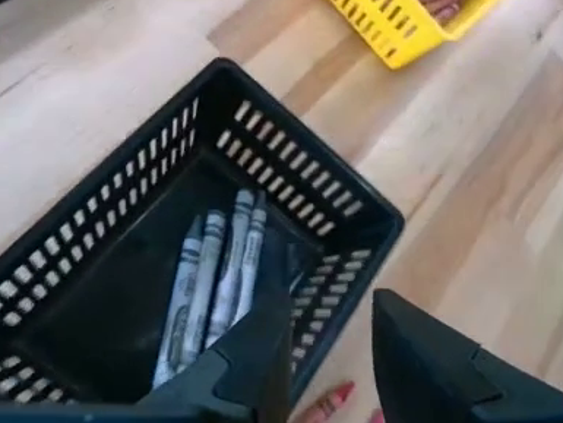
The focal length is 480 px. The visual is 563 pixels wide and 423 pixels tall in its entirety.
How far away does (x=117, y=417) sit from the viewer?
3.4 cm

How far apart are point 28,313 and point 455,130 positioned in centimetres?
27.4

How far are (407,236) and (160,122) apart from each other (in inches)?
6.35

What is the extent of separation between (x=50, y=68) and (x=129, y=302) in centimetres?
12.1

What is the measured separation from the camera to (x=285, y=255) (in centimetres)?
24.7

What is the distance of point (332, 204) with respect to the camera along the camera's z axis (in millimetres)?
231

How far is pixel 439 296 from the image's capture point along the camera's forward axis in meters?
0.278

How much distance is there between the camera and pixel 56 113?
23.0 cm

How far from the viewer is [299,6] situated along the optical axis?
0.304m

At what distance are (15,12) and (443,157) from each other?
256 mm

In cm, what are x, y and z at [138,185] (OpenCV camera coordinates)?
(-6.3, -1.1, 21.1)

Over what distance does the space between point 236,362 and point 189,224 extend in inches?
6.68

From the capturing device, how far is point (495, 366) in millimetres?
67

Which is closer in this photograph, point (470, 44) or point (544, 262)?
point (544, 262)

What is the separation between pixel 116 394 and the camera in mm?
199

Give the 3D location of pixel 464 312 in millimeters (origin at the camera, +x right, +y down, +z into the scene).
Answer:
(110, 61, 281)

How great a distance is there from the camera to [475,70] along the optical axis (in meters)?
0.347

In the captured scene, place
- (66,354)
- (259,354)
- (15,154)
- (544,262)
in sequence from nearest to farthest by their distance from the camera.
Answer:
1. (259,354)
2. (66,354)
3. (15,154)
4. (544,262)

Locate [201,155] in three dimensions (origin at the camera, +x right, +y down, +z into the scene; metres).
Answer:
(-0.041, -0.028, 0.244)

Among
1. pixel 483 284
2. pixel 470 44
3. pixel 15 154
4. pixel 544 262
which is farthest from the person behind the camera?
pixel 470 44

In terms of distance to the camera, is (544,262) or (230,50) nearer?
(230,50)

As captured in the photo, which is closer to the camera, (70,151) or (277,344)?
(277,344)

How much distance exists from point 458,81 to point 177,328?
258mm
